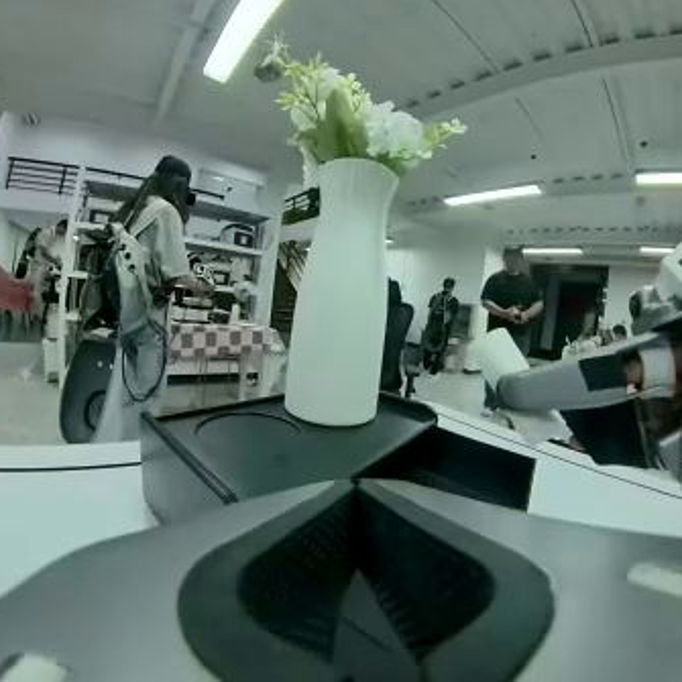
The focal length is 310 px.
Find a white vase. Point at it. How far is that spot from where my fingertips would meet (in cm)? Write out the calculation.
Where the fingertips would meet: pixel (378, 474), depth ≈ 11.0 cm
White vase: pixel (336, 345), depth ≈ 25.4 cm
Ahead = object depth − fingertip depth = 25.4 − 11.0 = 14.4 cm
Right of the fingertips ≈ -2.5 cm
Down from the fingertips ≈ -4.4 cm
Straight-line distance = √(ahead² + right² + down²) = √(14.4² + (-2.5)² + (-4.4)²) = 15.3 cm
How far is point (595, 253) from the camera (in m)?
4.161
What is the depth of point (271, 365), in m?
1.872
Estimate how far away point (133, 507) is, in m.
0.196
